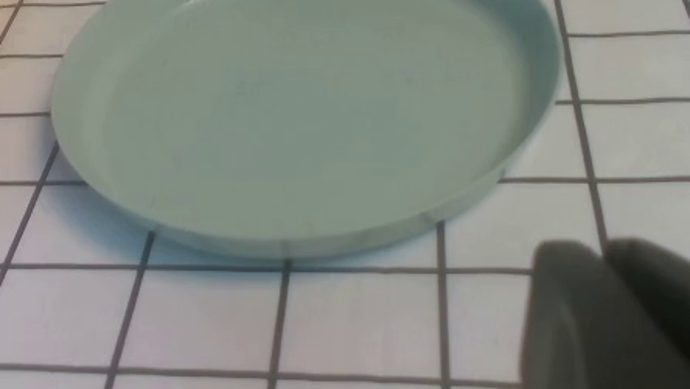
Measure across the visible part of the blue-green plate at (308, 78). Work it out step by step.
Real span ≈ 18.6 cm
Opposite edges: (52, 112), (559, 75)
Span in pixels = √((559 - 52)² + (112 - 75)²) = 508 px
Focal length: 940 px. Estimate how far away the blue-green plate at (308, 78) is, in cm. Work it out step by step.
Depth = focal length · real span / span in pixels = 940 · 18.6 / 508 = 34.4 cm
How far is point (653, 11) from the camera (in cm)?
38.1
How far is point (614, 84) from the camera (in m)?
0.351
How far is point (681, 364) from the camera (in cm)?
8.6
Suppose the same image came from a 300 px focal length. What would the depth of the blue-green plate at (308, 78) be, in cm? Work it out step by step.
Depth = focal length · real span / span in pixels = 300 · 18.6 / 508 = 11.0 cm
